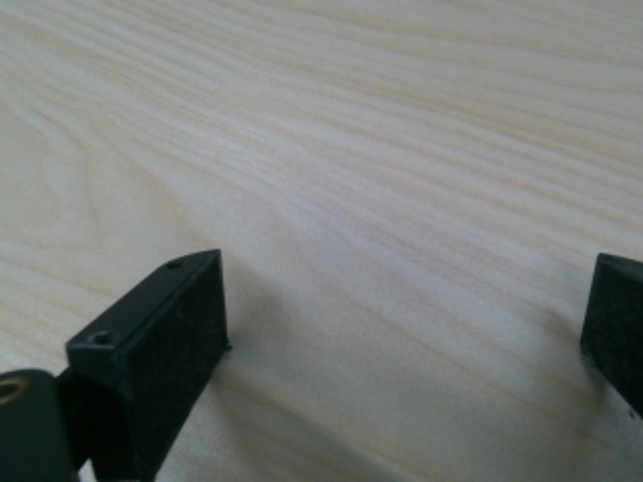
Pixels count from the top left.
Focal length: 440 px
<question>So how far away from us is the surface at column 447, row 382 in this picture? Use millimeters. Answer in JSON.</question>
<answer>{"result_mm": 94}</answer>
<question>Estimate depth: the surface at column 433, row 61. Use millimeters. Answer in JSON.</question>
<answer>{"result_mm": 143}</answer>
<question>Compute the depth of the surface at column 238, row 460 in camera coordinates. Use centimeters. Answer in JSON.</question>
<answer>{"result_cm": 9.1}</answer>
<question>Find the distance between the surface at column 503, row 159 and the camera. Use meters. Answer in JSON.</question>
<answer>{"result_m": 0.122}</answer>
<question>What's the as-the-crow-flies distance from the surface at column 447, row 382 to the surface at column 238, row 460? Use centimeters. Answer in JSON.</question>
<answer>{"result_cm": 4.7}</answer>
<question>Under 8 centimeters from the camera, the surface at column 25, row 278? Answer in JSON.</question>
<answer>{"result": false}</answer>
